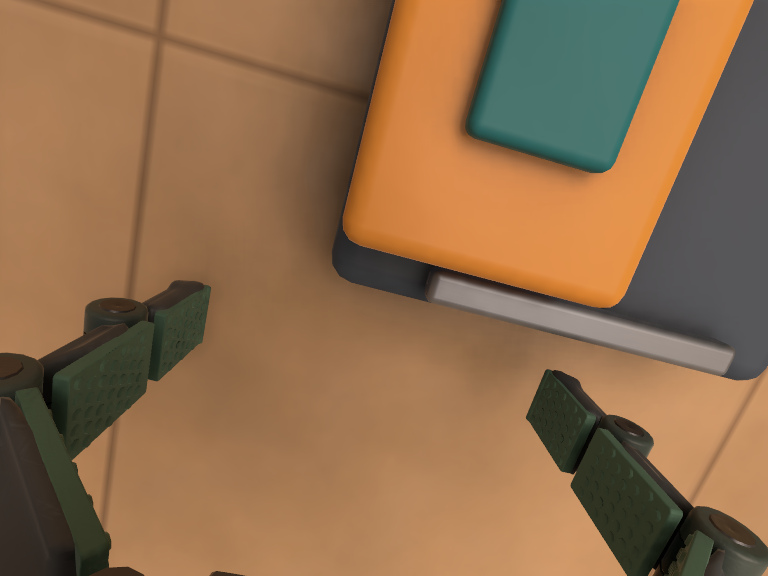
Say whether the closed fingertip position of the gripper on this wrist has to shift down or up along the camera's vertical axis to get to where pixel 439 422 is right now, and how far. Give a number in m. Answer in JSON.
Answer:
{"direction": "down", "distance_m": 0.044}

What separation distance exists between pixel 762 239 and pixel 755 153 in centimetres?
3.1

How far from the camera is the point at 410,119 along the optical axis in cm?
9.5

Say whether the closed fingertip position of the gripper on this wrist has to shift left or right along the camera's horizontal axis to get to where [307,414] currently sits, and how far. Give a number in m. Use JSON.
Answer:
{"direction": "left", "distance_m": 0.037}

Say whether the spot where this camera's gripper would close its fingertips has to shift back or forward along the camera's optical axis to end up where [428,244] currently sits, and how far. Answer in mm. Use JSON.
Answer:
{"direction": "back", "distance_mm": 66}

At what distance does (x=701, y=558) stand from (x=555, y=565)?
197mm

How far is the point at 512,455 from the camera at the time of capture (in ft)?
0.740

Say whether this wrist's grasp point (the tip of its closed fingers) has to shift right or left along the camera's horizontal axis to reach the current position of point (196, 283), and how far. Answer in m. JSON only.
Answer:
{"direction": "left", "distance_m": 0.067}

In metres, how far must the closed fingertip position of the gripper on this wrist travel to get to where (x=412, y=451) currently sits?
0.085

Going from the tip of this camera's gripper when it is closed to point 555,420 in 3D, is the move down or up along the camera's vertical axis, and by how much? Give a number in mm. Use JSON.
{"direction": "down", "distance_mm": 23}

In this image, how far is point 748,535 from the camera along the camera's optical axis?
0.097 metres

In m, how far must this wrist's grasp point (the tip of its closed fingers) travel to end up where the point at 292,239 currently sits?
0.068

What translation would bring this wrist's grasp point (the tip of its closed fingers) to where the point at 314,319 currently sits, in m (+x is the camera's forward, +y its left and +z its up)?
(0.034, 0.031, 0.012)

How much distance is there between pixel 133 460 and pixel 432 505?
165 mm

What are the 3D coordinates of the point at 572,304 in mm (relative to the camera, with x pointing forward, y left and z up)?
(140, -64, -6)

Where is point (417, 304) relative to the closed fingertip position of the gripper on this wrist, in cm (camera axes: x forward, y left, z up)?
(3.3, -1.9, 1.9)

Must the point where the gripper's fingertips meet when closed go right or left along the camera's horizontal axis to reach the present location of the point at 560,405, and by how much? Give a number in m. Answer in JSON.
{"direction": "right", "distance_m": 0.069}

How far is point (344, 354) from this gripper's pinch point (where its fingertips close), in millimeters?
43

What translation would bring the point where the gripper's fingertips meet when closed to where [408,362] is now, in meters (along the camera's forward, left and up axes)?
(0.041, -0.015, -0.011)

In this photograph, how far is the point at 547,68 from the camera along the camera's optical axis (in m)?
0.085
